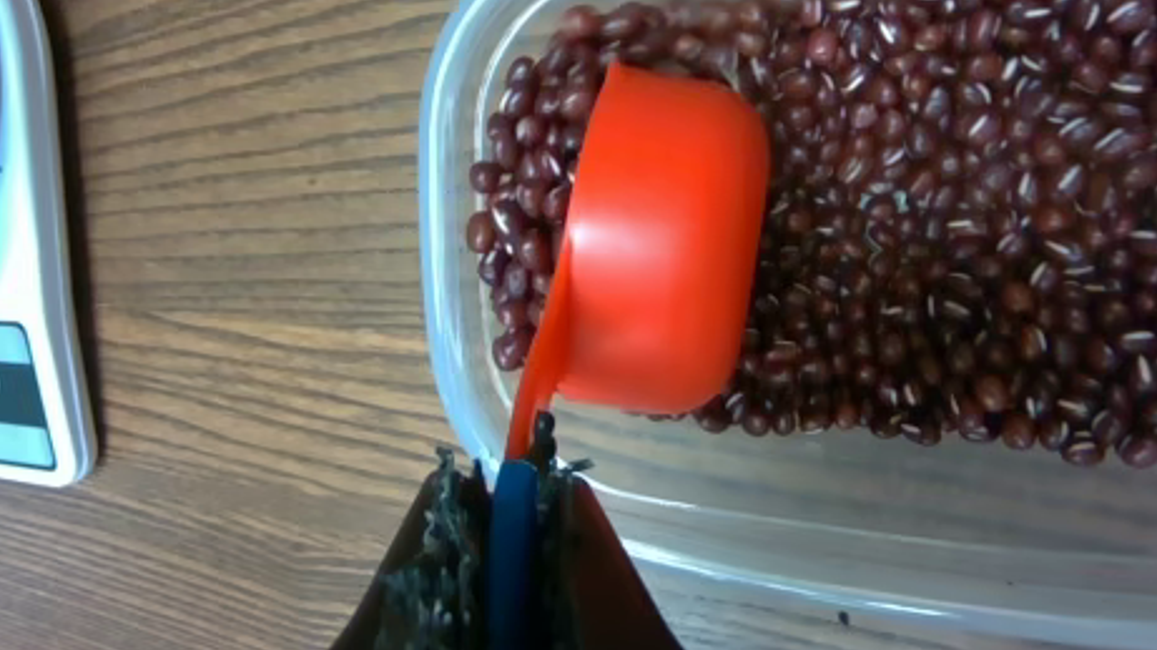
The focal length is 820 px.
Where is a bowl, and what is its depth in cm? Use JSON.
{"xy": [959, 535], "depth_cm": 18.9}
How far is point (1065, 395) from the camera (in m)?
0.15
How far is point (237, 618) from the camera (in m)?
0.28
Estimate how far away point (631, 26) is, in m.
0.16
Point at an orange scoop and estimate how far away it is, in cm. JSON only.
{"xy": [636, 340], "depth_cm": 13.4}
